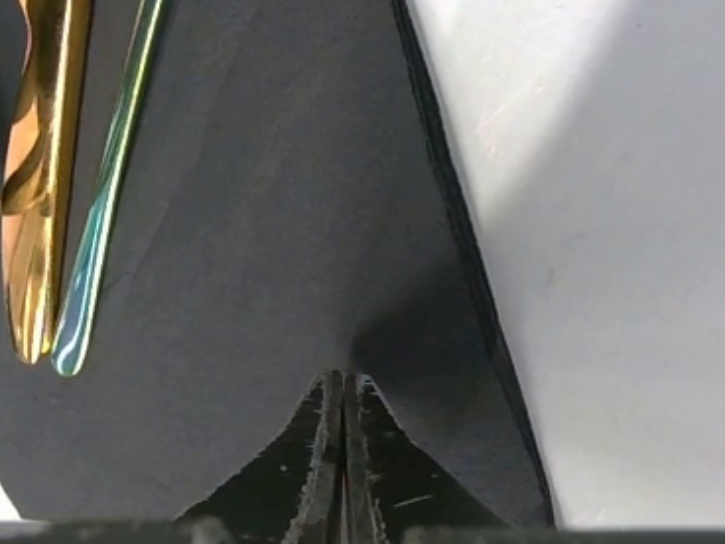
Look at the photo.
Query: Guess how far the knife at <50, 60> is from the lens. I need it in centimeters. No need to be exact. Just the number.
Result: 16
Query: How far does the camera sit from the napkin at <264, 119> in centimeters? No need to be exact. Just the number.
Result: 15
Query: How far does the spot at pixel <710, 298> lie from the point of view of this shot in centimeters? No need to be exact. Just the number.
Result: 12
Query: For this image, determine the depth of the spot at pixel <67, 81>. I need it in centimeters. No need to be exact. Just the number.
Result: 16
